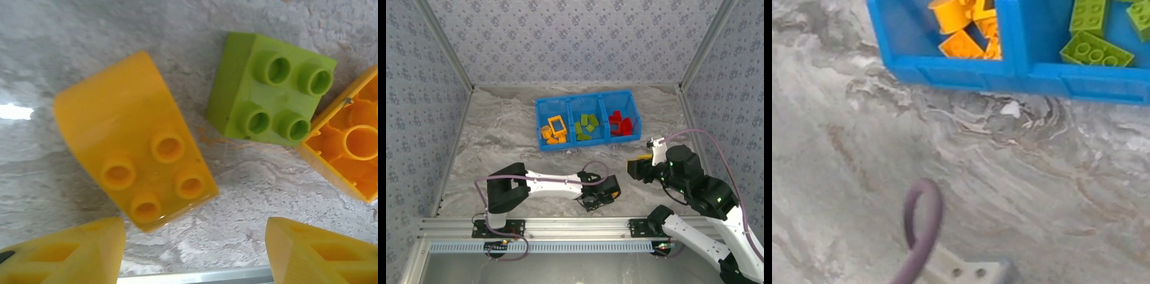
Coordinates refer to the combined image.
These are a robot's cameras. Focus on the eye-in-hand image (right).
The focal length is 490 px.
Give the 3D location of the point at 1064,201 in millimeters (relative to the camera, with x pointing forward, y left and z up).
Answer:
(414, -88, -51)

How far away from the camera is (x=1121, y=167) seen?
40.4 centimetres

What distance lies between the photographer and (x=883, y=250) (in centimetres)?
47.1

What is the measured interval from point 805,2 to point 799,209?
13.47 inches

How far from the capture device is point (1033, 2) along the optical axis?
0.42m

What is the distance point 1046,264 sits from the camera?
39.4 centimetres

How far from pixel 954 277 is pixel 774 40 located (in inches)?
21.28

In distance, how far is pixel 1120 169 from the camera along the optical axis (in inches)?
15.92

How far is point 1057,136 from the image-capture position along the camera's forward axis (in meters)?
0.45

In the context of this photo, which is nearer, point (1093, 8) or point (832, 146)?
point (1093, 8)

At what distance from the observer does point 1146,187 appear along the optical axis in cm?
38.7

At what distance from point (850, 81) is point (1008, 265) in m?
0.37

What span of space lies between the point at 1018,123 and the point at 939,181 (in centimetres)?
9.5

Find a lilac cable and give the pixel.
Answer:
(917, 241)

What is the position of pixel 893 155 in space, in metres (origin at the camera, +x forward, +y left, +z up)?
(0.523, 0.070, -0.014)

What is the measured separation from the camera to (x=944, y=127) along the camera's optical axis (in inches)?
20.13

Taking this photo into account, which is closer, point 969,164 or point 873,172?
point 969,164

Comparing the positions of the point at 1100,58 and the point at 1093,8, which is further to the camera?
the point at 1093,8
